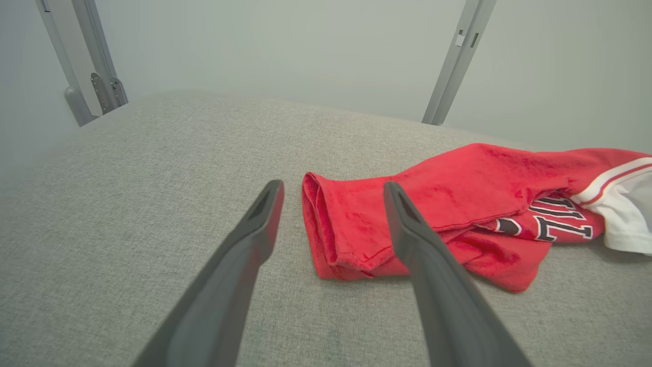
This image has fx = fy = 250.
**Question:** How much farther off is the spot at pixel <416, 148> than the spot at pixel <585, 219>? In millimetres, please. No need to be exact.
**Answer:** 115 millimetres

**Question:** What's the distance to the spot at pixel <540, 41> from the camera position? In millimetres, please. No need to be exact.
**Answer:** 610 millimetres

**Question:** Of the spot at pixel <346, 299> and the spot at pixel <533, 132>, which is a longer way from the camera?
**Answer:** the spot at pixel <533, 132>

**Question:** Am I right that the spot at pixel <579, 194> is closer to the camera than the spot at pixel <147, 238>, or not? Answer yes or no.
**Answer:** no

